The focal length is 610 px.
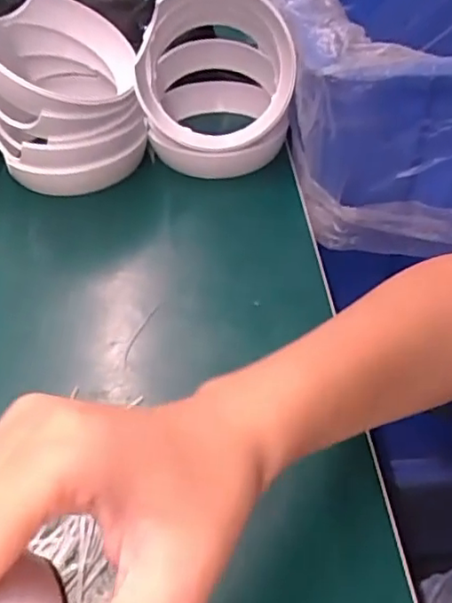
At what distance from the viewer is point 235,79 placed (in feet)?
1.749

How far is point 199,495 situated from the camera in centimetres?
16.8

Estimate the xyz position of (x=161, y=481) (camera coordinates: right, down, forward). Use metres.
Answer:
(-0.017, 0.047, 0.165)

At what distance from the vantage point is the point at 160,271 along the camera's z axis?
16.03 inches

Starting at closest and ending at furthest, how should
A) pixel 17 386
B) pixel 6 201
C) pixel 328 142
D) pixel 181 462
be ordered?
pixel 181 462 → pixel 17 386 → pixel 328 142 → pixel 6 201

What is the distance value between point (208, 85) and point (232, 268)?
0.693ft

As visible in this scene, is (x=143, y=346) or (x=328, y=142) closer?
(x=143, y=346)

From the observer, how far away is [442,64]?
371mm

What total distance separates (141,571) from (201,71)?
459 mm

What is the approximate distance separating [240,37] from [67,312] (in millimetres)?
272

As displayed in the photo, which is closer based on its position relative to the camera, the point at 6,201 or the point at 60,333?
the point at 60,333

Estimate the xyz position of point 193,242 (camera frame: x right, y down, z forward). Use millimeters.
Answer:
(-23, -41, 430)

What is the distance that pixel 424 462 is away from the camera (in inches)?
13.37

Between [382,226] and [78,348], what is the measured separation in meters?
0.224

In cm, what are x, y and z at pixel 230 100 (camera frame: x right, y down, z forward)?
(0.4, -18.0, 54.1)

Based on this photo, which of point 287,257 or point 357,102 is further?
point 287,257

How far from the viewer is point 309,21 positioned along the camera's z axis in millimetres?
384

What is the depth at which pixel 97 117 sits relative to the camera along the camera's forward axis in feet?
1.390

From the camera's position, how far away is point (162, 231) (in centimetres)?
43.9

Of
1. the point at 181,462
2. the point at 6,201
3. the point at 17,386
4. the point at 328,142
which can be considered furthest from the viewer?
the point at 6,201

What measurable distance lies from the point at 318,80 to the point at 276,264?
0.126m

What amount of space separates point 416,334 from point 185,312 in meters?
0.162

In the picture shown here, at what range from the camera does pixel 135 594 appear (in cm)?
16.2
